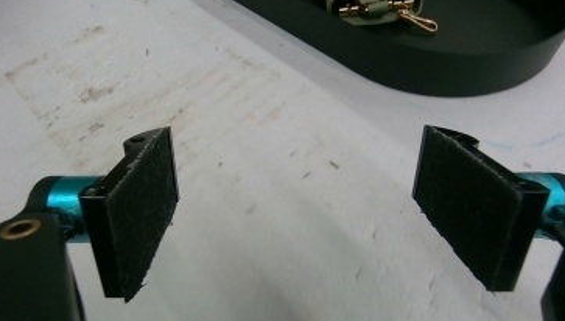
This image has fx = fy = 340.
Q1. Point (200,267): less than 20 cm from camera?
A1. yes

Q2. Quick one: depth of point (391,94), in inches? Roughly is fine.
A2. 8

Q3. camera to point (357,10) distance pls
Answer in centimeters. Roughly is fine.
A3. 23

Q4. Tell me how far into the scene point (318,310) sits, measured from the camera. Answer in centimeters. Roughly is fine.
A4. 13

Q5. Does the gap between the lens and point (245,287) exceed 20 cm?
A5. no

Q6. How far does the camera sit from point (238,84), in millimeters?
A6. 208

